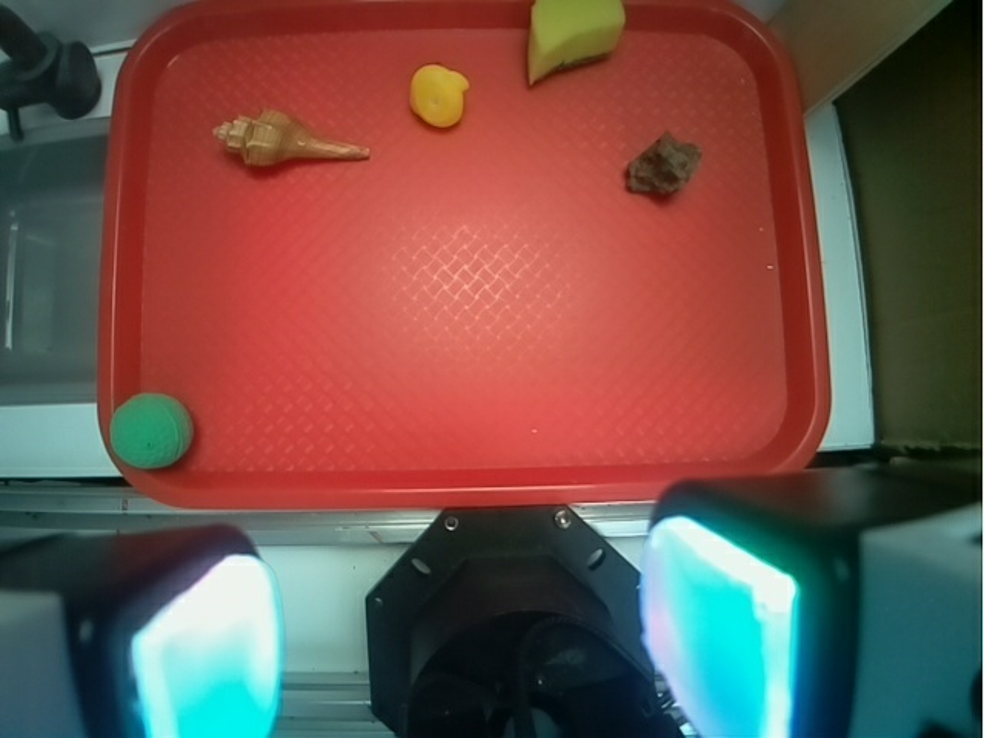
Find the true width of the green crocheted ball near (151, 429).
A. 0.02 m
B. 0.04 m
B.
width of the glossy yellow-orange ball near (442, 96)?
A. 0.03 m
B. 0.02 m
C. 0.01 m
A.
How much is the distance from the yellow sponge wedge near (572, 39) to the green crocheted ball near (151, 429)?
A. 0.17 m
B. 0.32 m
B.
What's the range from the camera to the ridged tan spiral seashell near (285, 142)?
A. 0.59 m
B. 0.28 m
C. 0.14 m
B.
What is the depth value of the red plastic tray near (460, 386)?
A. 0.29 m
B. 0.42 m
A.
